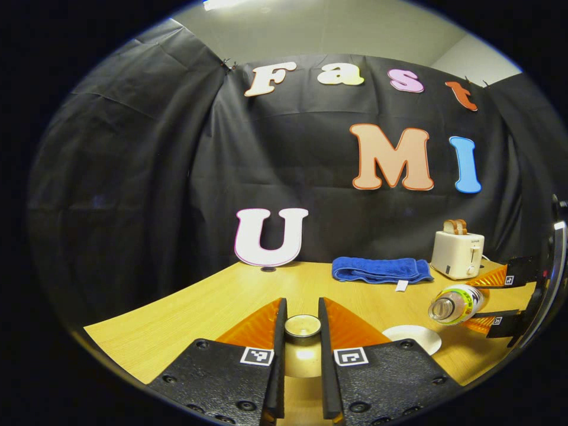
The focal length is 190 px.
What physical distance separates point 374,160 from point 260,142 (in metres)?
0.508

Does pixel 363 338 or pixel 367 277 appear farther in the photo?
pixel 367 277

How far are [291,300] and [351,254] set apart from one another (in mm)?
402

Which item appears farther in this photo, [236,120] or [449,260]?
[236,120]

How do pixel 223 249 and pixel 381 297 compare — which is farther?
pixel 223 249

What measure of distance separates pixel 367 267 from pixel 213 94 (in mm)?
1170

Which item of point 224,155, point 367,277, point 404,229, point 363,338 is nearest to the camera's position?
point 363,338

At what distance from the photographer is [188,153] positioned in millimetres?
678

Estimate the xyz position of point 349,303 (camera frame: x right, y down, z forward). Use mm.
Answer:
(141, 229, 356)

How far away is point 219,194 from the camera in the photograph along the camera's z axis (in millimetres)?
778

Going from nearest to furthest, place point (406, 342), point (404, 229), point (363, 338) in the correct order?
point (406, 342), point (363, 338), point (404, 229)

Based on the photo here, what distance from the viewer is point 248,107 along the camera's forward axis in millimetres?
841

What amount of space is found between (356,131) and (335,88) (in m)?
0.311

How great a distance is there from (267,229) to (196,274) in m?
0.380

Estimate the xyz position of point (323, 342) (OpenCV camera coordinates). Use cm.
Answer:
(2.0, 8.2, 8.1)

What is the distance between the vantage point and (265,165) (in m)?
0.810

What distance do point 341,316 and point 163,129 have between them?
0.779m

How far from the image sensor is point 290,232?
0.745 meters

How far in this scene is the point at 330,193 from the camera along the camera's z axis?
0.720m

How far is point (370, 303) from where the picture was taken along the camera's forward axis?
0.343 meters

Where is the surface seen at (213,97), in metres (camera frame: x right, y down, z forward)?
(-0.401, -0.708, 0.800)

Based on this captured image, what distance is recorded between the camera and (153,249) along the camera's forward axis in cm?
51.1

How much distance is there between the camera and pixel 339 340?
0.081m
